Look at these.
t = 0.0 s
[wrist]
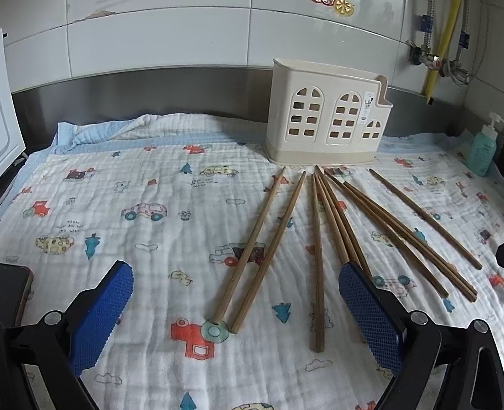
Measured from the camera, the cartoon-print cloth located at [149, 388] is 13.2 cm away.
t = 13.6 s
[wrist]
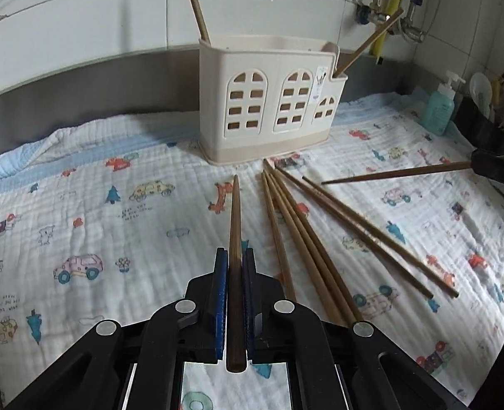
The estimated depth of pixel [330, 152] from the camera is 35.4 cm.
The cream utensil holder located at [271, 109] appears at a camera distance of 27.3 cm.
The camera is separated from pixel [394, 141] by 40.4 cm.
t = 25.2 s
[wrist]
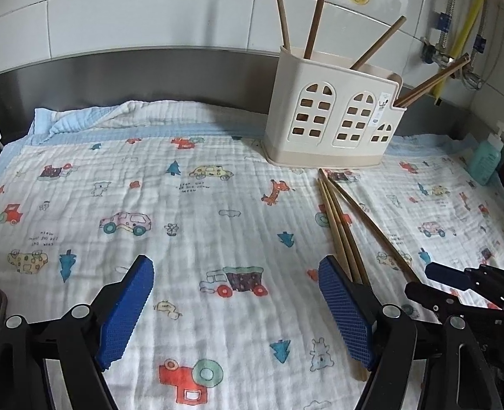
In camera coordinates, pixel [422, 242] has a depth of 26.5 cm.
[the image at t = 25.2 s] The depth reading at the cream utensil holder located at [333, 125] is 29.3 cm.
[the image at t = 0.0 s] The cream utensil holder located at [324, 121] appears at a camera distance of 32.9 cm.
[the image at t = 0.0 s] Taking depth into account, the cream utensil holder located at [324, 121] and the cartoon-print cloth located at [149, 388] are 35.2 cm apart.
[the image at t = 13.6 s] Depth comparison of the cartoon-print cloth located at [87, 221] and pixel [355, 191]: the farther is pixel [355, 191].
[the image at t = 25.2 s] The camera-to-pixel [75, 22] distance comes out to 24.3 cm.
